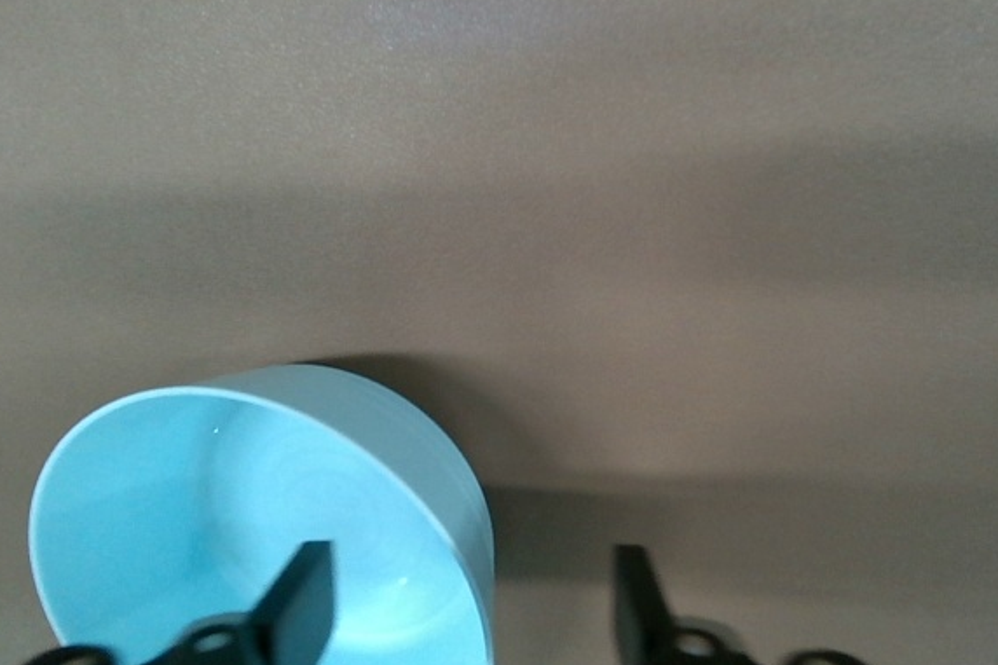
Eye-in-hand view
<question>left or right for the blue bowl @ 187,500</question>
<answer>Left</answer>
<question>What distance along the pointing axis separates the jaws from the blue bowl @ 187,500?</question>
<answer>0.035m</answer>
